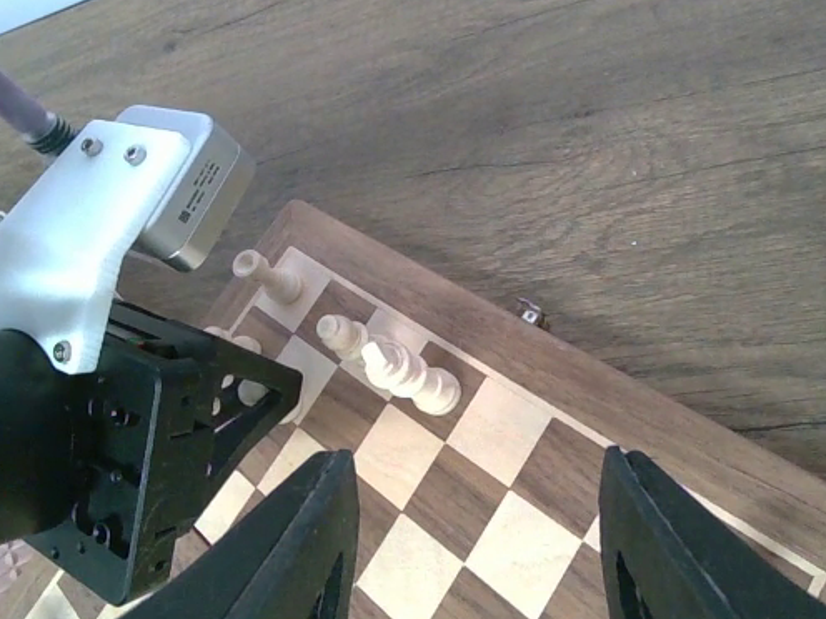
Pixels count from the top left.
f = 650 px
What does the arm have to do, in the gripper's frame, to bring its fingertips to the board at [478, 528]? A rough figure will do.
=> Right 0 centimetres, down 11 centimetres, forward 9 centimetres
